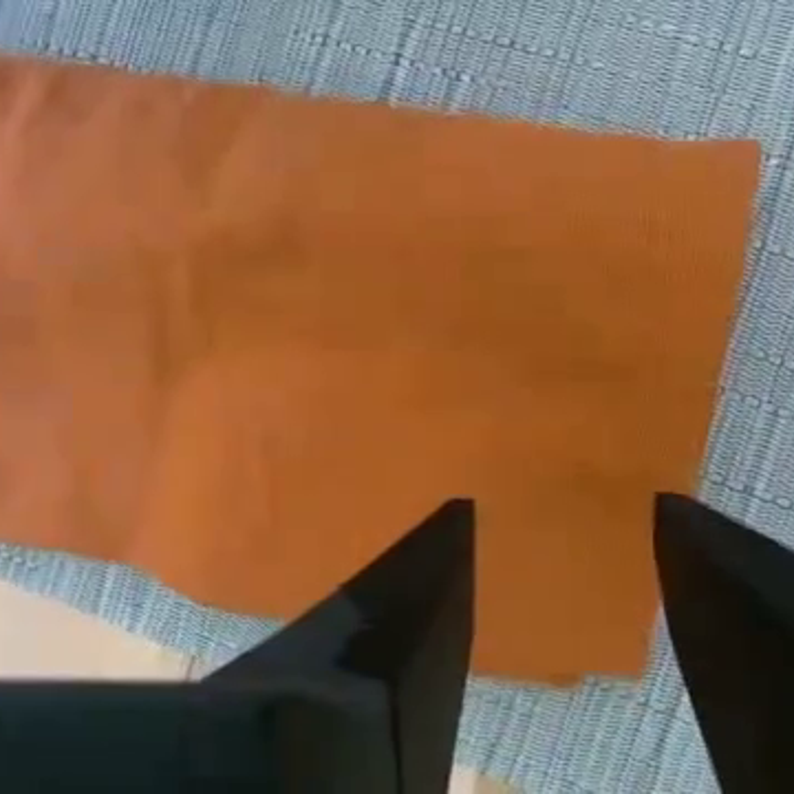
Relative to the gripper, how far over to the left or right is the orange napkin at <267, 362>?
[A] left 3 inches
[B] right 3 inches
[A]

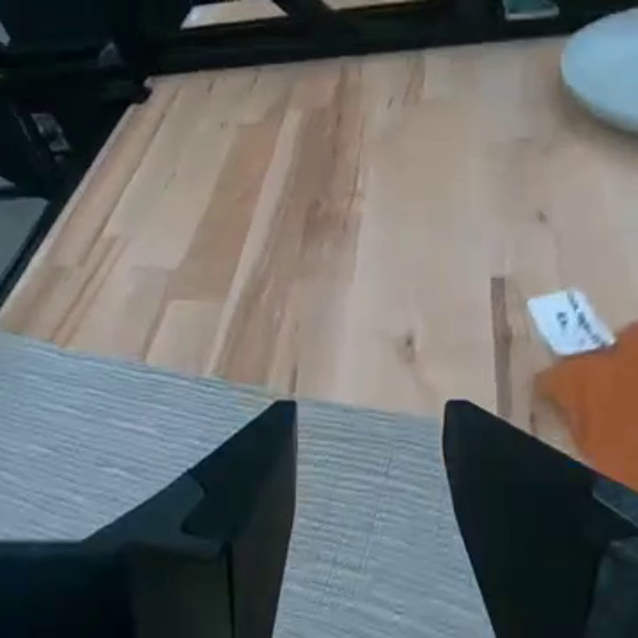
Relative to the gripper, how far over to the left or right is the white tag?
[A] right 6 inches
[B] left 6 inches
[A]

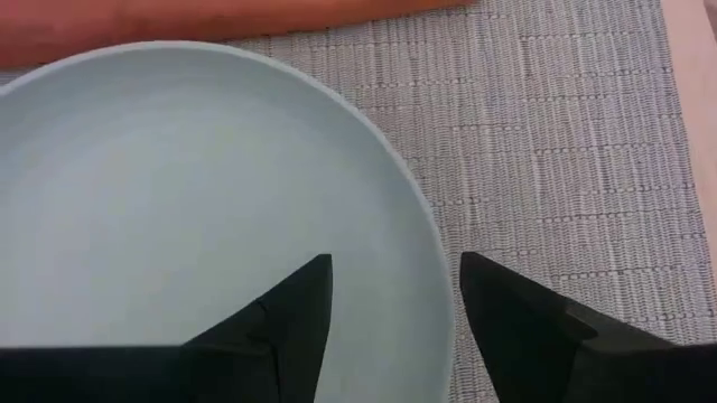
Relative to the gripper, how far over to the left or right is the grey placemat at <560, 146>?
[A] right 3 inches
[B] left 3 inches
[A]

